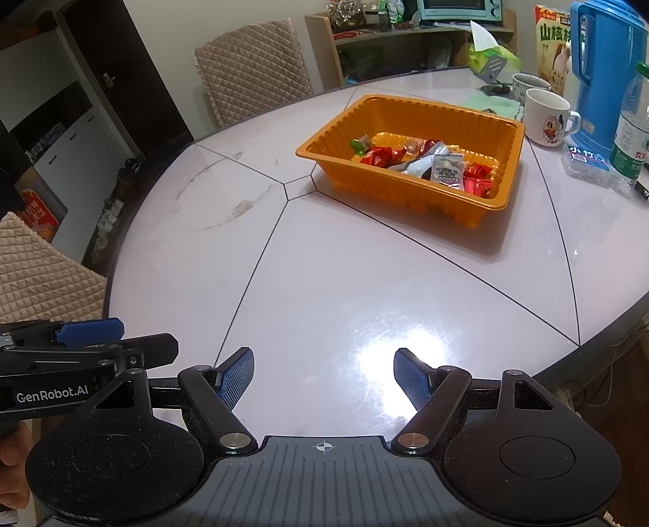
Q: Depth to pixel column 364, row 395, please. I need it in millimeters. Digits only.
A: 257
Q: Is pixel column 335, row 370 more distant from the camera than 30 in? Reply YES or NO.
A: NO.
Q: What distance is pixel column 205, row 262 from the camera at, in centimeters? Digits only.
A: 40.1
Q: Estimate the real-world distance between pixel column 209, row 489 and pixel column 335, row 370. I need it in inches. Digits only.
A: 9.5
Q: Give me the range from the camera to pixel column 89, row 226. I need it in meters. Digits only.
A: 1.850
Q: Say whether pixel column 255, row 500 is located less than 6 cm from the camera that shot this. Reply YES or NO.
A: YES.
